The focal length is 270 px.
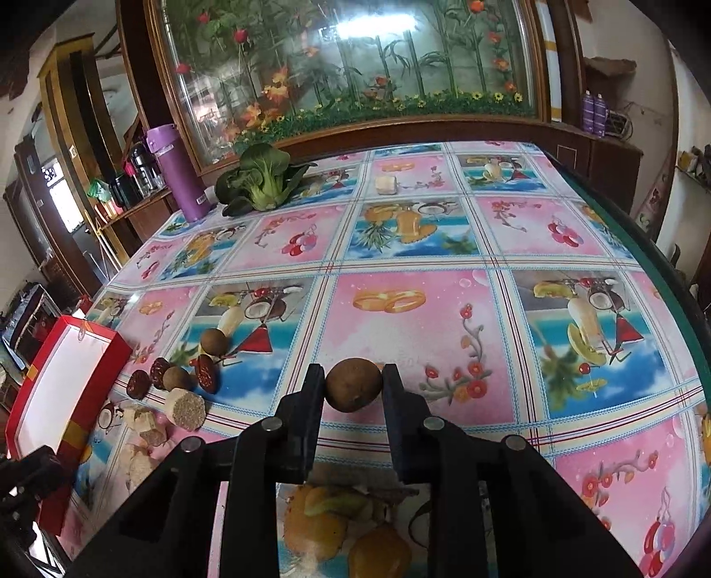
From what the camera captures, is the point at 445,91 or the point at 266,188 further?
the point at 445,91

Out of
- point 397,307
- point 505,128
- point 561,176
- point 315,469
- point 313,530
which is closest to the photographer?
point 313,530

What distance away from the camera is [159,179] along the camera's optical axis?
1273 millimetres

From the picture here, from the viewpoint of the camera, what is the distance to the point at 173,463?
5.3cm

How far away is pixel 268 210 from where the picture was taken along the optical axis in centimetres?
39.8

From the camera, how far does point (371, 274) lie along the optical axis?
0.229 m

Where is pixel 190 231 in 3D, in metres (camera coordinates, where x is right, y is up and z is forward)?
(-0.302, 0.128, 0.436)

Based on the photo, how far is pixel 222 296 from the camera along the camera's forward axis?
253 mm

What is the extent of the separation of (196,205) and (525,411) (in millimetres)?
592

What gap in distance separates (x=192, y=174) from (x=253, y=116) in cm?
88.3

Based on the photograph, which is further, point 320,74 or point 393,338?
point 320,74

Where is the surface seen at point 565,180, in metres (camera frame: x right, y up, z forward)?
(0.335, 0.189, 0.303)

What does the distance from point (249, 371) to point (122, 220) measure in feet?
7.337

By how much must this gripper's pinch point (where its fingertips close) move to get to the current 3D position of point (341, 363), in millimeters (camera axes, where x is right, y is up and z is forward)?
(-6, 9, -12)

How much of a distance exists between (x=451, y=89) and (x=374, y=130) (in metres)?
0.434

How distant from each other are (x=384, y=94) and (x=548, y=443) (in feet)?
4.335

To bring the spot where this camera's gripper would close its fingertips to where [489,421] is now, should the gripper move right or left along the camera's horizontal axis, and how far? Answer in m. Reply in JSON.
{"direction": "right", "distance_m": 0.072}

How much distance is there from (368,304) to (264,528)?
0.173 meters

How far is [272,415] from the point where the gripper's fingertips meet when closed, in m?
0.065

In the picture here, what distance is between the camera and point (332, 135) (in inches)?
41.34

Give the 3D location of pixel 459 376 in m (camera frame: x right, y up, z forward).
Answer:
(0.062, -0.044, 0.147)

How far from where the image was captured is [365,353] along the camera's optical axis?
174 mm

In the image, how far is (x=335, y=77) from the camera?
93.3cm

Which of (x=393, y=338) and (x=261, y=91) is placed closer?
(x=393, y=338)

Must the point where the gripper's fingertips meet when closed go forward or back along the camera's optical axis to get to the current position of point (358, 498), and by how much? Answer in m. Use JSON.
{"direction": "back", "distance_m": 0.020}

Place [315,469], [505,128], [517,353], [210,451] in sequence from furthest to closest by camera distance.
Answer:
[505,128] > [517,353] > [315,469] > [210,451]

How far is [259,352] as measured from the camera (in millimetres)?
192
